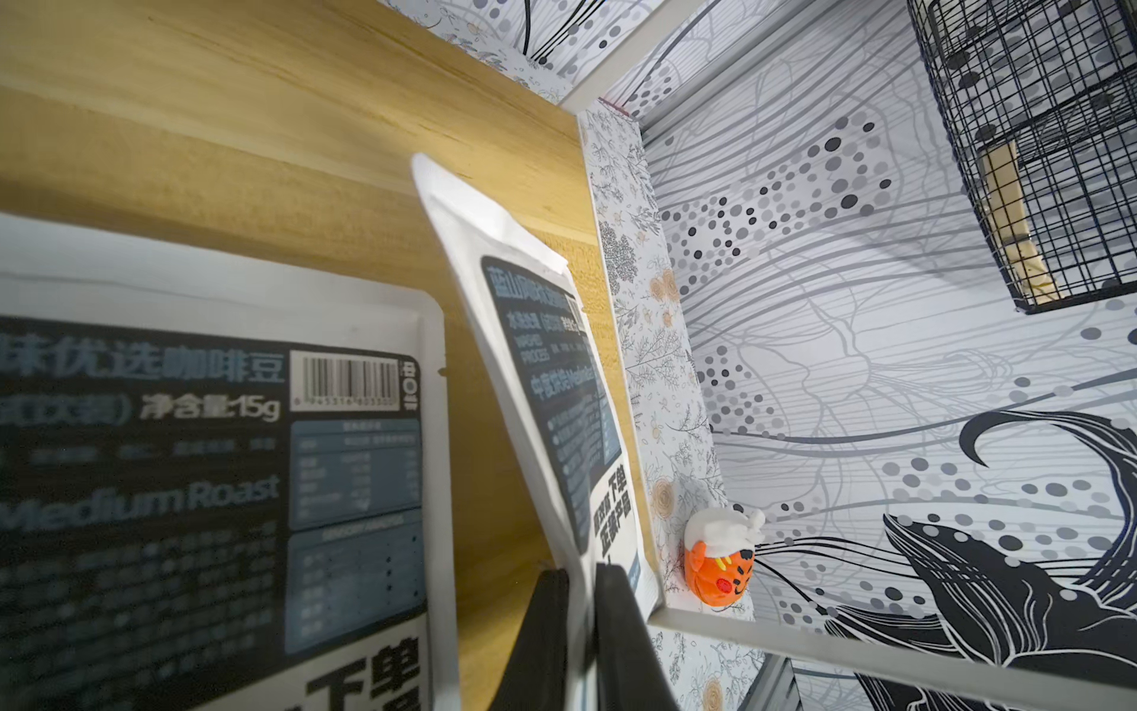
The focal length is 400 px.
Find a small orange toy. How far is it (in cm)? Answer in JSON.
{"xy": [720, 537], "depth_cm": 42.0}
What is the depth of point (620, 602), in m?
0.074
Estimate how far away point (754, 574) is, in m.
0.593
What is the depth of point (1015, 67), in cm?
35.6
